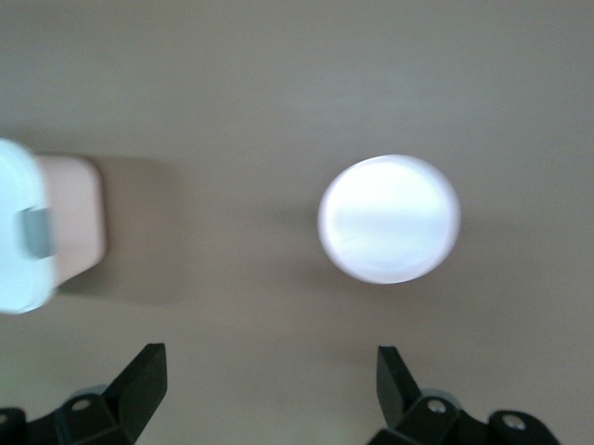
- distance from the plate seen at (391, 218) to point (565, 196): 230 millimeters
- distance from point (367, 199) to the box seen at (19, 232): 476 millimeters
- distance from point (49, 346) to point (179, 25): 645 millimeters
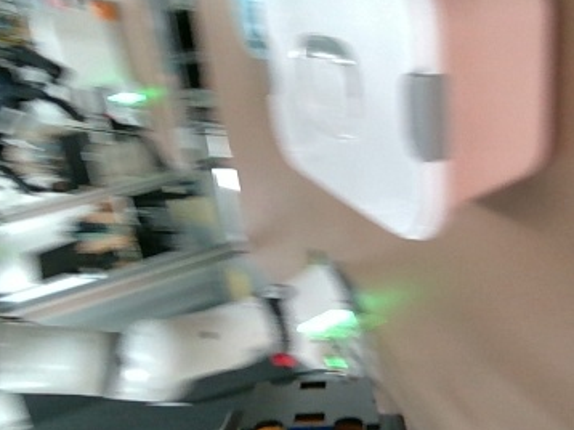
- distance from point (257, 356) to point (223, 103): 718 millimeters
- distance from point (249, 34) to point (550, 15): 791 millimeters
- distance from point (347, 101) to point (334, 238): 573 millimeters
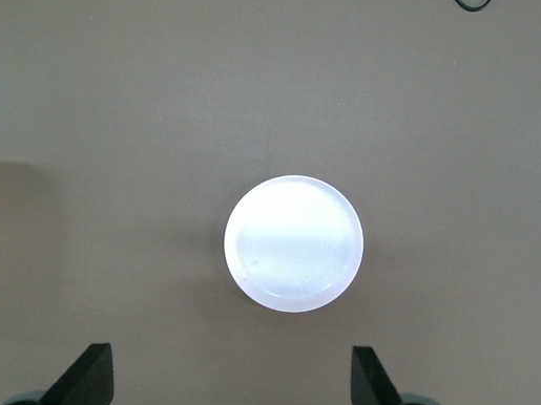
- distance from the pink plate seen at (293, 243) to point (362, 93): 221 millimeters
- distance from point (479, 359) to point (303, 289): 269 millimeters
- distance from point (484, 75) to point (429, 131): 103 millimeters
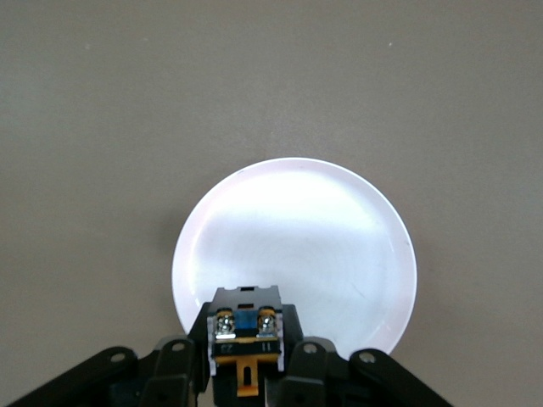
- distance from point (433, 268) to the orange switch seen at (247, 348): 203 millimeters
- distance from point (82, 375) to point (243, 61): 236 millimeters
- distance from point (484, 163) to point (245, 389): 250 millimeters
